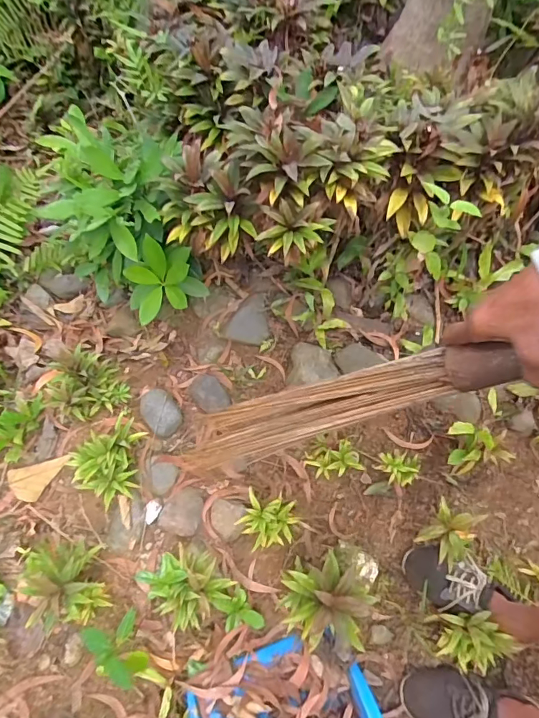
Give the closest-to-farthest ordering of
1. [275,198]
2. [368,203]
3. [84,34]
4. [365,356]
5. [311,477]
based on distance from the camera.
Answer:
[275,198] → [368,203] → [311,477] → [365,356] → [84,34]

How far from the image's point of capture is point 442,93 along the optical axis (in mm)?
874

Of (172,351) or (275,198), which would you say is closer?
(275,198)

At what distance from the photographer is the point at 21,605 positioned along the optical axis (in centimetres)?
85.7

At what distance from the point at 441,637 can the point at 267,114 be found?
3.229ft

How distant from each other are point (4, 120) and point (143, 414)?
1391 mm

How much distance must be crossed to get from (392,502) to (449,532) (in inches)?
6.22

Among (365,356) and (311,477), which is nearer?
(311,477)

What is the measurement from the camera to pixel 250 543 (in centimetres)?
94.6

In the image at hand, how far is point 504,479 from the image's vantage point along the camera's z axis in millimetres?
1033

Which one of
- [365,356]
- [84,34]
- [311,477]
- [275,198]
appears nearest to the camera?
[275,198]

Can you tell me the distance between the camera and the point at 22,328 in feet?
3.941

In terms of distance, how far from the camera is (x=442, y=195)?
721 millimetres

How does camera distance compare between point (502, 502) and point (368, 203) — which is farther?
point (502, 502)

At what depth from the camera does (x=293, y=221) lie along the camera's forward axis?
0.784 metres

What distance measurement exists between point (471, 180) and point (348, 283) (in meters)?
0.426

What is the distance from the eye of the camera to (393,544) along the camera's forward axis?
95.8cm

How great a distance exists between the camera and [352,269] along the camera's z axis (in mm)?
1172

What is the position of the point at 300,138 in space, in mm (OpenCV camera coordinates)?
(51, -359, 750)

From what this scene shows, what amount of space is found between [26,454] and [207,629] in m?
0.531

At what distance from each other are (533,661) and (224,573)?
0.608 metres

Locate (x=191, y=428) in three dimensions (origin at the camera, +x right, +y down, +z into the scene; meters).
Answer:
(-0.182, 0.161, 1.078)

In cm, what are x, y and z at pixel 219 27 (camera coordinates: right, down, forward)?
(-9.4, -62.5, 86.8)
